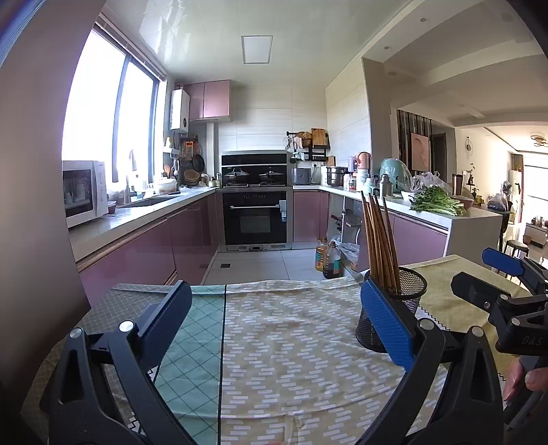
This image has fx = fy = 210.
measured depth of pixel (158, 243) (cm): 91
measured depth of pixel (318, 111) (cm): 280
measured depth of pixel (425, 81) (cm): 176
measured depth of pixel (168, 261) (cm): 102
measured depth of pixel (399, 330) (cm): 7
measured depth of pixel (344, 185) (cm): 212
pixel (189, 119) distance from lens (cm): 240
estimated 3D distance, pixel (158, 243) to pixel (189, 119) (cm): 217
